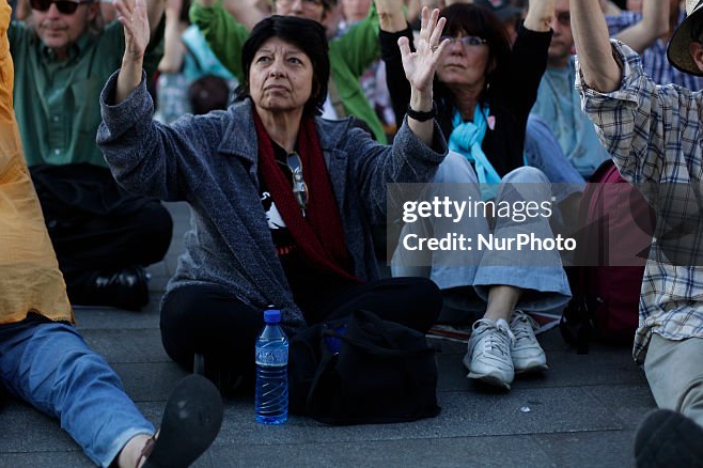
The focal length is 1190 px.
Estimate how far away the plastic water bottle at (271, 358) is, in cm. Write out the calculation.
Endpoints: (272, 307), (271, 425)
Actual size ≈ 37.5 cm
Apparent size = sqrt((272 - 271)^2 + (425 - 307)^2) = 118 px
Distance from the camera = focal length * actual size / apparent size = 1190 * 37.5 / 118 = 378.2 cm
